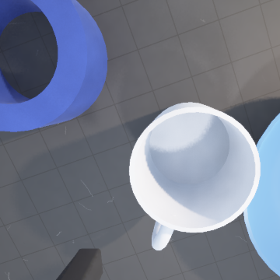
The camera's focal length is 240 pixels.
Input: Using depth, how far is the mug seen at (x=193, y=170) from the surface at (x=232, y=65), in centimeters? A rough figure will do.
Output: Around 10 cm.
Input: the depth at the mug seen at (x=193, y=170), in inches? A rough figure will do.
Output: About 9 in from the camera.
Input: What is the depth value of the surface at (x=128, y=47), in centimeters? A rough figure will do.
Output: I'd estimate 22 cm.
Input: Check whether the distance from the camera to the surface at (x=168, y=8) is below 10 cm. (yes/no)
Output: No.
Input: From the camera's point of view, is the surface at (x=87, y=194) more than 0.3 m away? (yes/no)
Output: No.
